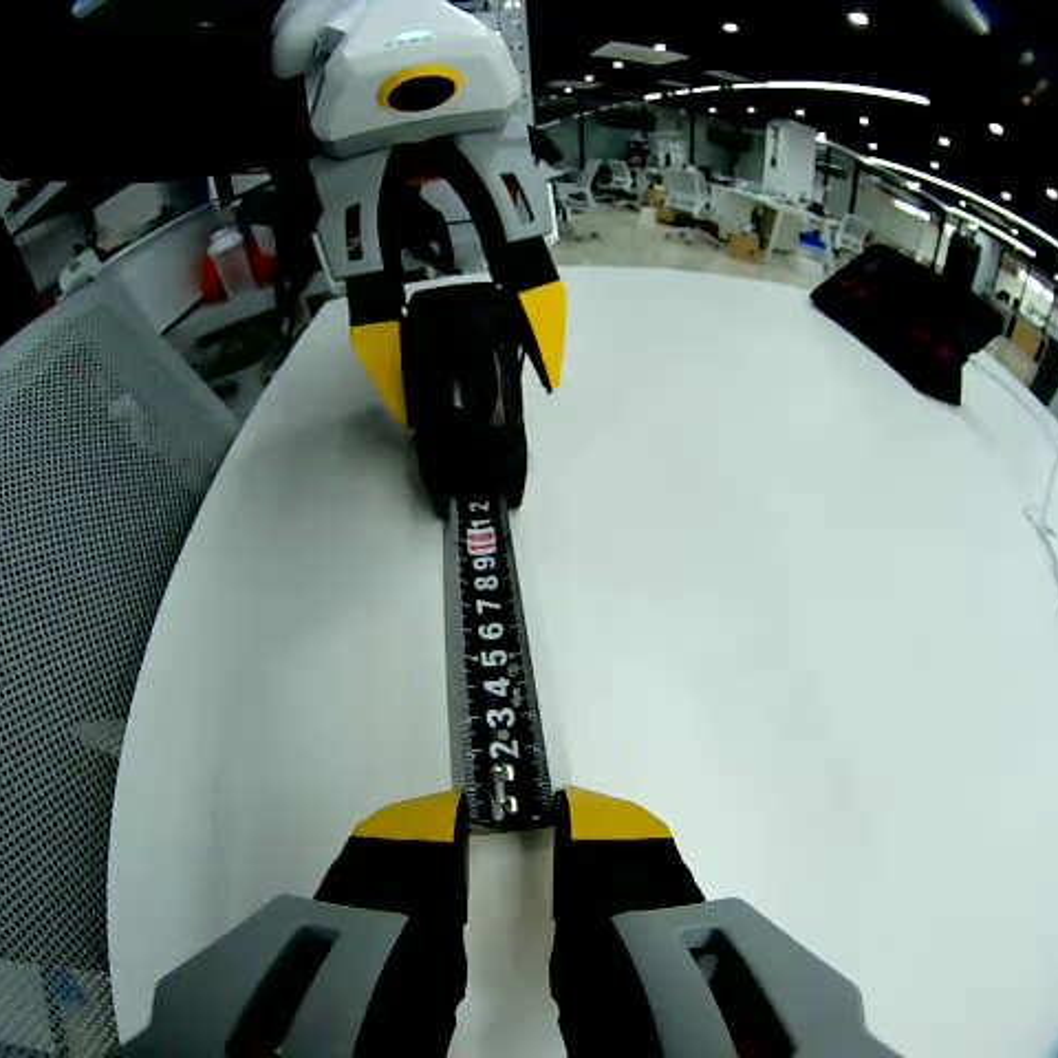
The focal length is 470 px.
### The tape measure near (503, 776): how wide? [inches]
0.9 in

### Looking at this photo, what's the depth of the tape measure near (503, 776)? [inches]
4.6 in

